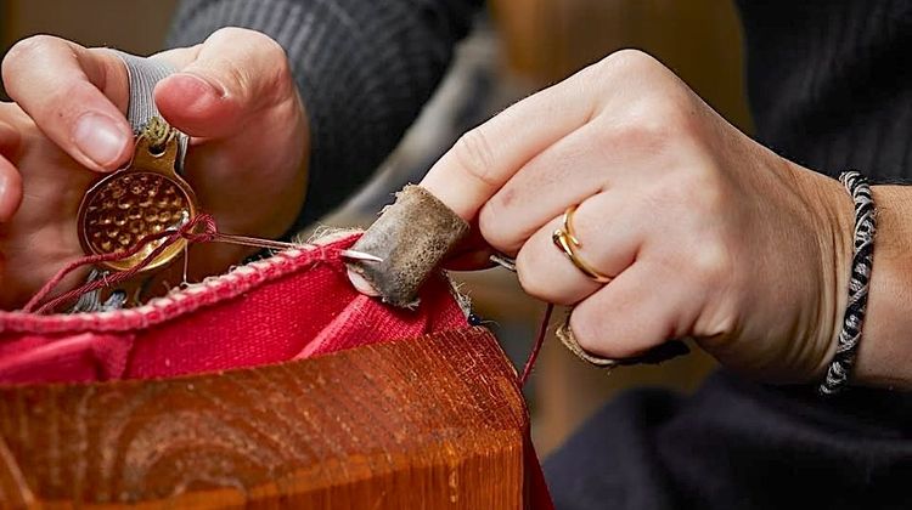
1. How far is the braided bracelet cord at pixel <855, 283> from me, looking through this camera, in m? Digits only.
0.479
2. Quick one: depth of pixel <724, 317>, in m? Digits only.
0.452
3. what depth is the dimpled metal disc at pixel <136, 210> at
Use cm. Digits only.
49.4
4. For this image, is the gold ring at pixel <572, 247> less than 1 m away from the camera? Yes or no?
yes
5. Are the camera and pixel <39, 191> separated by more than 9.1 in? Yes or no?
yes
